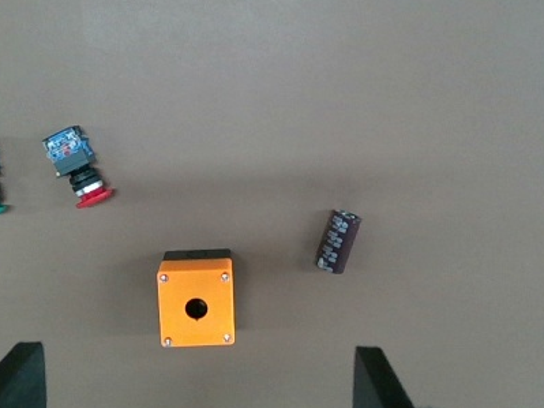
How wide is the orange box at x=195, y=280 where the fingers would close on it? To grasp the orange box at x=195, y=280, the gripper must open about 7.2 cm.
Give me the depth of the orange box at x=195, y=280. In this image, the depth of the orange box at x=195, y=280 is roughly 50.7 cm.
